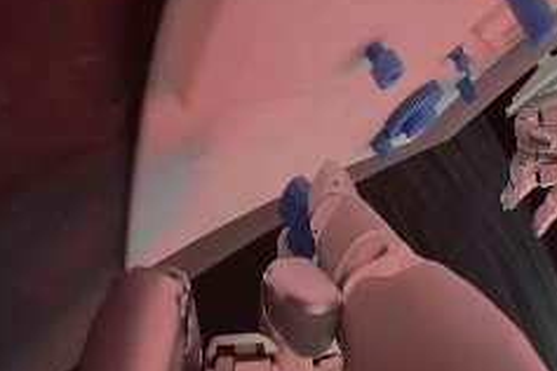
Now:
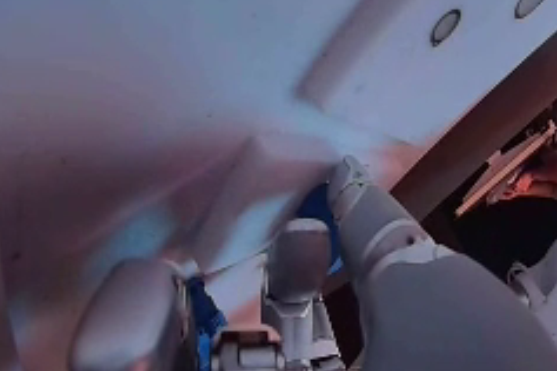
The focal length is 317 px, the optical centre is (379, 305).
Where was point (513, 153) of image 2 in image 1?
out of view
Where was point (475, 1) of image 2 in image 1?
out of view
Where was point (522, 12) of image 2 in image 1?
out of view
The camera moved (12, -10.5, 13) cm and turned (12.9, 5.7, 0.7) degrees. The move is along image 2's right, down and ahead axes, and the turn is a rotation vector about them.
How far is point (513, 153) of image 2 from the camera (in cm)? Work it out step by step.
In image 1: out of view, so can't triangulate
Depth ≈ 131.6 cm
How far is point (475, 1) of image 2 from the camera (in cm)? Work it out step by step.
In image 1: out of view, so can't triangulate
Depth ≈ 7.9 cm
